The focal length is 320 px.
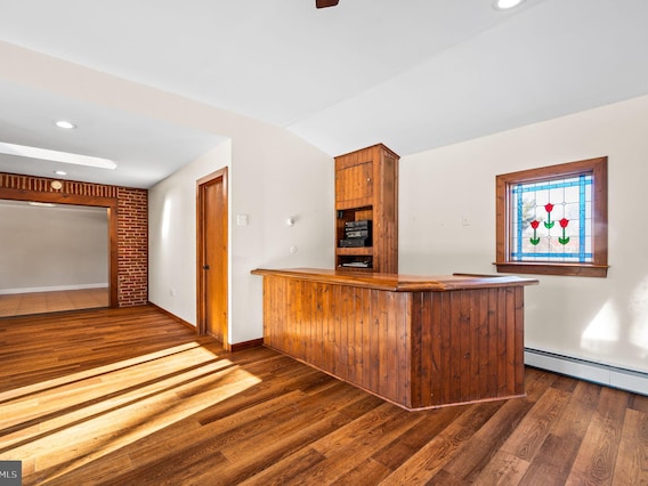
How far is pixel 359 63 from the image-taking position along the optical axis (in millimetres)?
2459

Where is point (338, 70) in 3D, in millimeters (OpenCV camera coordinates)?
(108, -1390, 2542)

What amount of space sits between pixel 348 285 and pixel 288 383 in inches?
37.9

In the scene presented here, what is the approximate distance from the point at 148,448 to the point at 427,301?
6.40 feet

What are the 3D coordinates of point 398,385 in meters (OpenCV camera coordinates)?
(0.53, 1.02, 2.31)

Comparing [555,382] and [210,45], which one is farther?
[555,382]

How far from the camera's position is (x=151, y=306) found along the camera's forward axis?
18.9 ft

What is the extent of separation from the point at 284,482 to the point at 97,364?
2.45 metres

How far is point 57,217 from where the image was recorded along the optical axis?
7778 millimetres

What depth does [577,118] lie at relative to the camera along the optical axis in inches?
114

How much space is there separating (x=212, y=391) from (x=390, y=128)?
306cm

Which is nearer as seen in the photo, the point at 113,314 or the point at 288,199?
the point at 288,199

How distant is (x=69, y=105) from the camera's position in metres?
2.49

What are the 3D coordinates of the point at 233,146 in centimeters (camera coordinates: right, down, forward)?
(-98, -104, 334)

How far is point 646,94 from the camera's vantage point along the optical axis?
2587 mm

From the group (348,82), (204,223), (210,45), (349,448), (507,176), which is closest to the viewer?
(349,448)

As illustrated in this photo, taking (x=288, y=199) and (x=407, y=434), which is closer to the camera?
(x=407, y=434)

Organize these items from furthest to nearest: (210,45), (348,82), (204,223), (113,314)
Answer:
1. (113,314)
2. (204,223)
3. (348,82)
4. (210,45)

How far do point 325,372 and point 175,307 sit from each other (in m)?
3.03

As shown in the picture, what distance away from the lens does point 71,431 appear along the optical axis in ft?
6.13

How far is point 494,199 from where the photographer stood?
3.36m

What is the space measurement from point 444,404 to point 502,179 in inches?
89.1

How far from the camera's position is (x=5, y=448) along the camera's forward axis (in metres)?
1.69
